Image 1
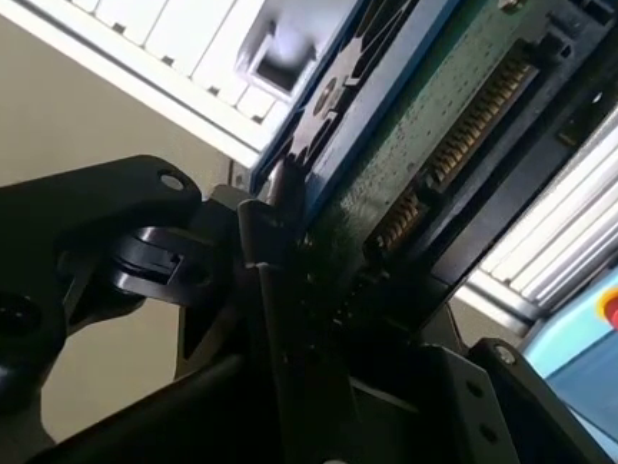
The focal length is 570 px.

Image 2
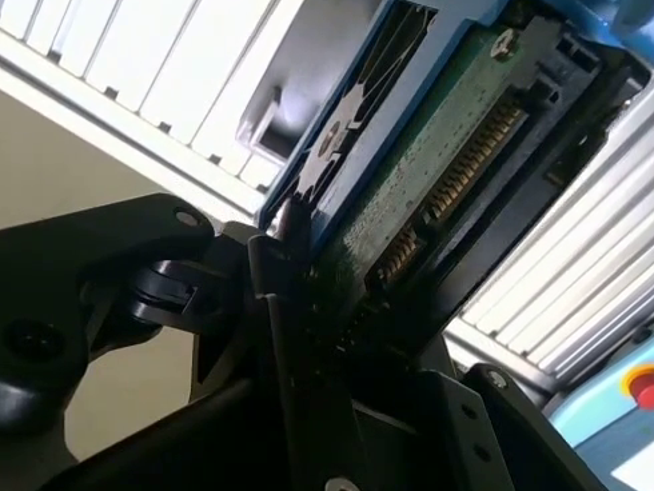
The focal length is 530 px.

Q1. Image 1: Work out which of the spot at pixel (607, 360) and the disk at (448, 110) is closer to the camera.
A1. Between the spot at pixel (607, 360) and the disk at (448, 110), the one that comes first in depth is the disk at (448, 110).

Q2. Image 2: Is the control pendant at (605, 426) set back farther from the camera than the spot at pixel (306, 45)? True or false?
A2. True.

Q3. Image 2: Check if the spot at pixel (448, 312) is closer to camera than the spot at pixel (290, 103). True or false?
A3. True.

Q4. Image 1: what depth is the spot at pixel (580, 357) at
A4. From the look of it, the spot at pixel (580, 357) is 531 millimeters from the camera.

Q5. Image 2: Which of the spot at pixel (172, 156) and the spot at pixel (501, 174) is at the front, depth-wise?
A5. Checking the spot at pixel (172, 156) against the spot at pixel (501, 174), the one with less depth is the spot at pixel (501, 174).

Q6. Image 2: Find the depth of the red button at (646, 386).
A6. Looking through the camera, the red button at (646, 386) is about 423 millimeters away.

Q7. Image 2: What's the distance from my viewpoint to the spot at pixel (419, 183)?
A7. The distance from the camera to the spot at pixel (419, 183) comes out to 109 millimeters.

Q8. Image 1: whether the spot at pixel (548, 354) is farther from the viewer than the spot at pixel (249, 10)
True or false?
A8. True.

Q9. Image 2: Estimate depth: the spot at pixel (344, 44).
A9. From where the picture was taken, the spot at pixel (344, 44) is about 337 millimeters away.

